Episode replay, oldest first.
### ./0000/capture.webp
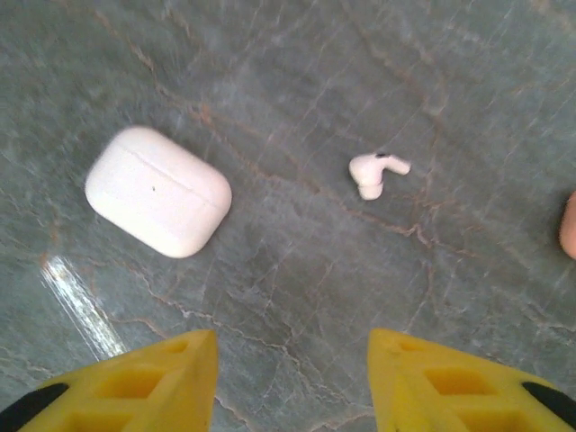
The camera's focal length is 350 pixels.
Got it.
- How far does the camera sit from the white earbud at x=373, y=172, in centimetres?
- 17.1 cm.
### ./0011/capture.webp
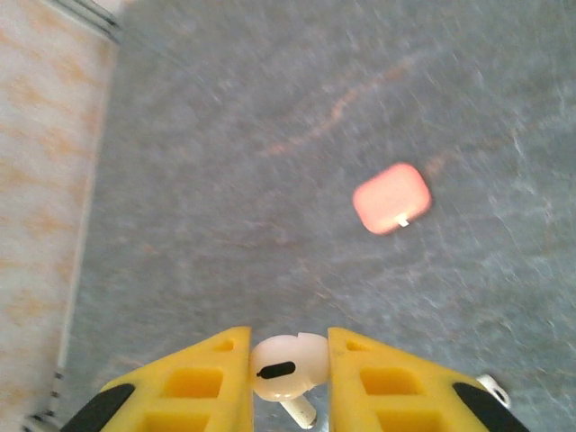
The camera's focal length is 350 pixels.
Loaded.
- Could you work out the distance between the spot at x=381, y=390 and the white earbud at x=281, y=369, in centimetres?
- 2.4 cm.
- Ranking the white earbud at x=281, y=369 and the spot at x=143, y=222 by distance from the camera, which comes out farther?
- The spot at x=143, y=222.
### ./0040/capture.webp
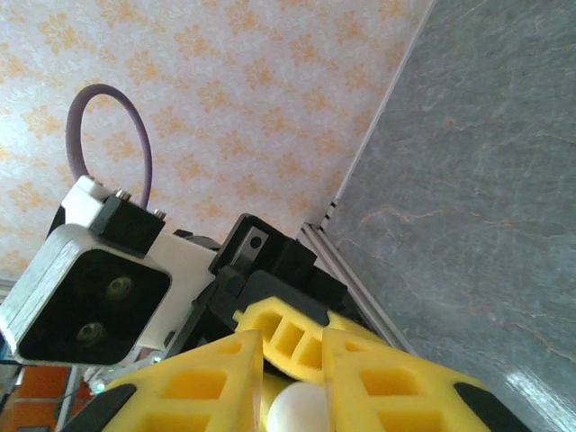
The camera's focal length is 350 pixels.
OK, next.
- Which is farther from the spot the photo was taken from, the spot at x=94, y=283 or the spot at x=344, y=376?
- The spot at x=94, y=283.
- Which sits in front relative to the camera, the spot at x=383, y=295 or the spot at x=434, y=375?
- The spot at x=434, y=375.
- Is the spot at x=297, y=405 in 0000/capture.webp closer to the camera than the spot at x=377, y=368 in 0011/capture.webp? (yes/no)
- No.
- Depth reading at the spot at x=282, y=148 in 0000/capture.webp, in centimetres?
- 18.0 cm.
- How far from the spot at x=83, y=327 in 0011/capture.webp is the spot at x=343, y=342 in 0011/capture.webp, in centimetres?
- 58.2 cm.
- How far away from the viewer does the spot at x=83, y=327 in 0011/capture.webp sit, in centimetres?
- 53.6 cm.
